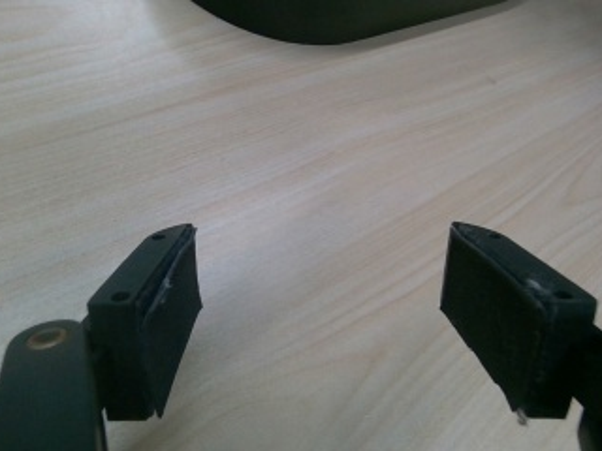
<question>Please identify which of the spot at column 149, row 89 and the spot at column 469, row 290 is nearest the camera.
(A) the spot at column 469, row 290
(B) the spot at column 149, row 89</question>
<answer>(A) the spot at column 469, row 290</answer>
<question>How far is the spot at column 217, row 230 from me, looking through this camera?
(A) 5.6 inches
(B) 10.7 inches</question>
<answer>(A) 5.6 inches</answer>
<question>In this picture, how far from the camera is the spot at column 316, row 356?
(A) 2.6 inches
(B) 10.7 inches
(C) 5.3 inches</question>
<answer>(C) 5.3 inches</answer>
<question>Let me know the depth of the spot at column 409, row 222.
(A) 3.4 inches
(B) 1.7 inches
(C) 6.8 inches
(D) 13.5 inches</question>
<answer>(C) 6.8 inches</answer>
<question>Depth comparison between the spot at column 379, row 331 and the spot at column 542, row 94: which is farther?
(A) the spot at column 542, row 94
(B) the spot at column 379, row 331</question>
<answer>(A) the spot at column 542, row 94</answer>
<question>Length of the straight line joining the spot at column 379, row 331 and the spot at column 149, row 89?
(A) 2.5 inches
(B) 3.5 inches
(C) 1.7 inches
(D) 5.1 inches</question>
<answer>(D) 5.1 inches</answer>
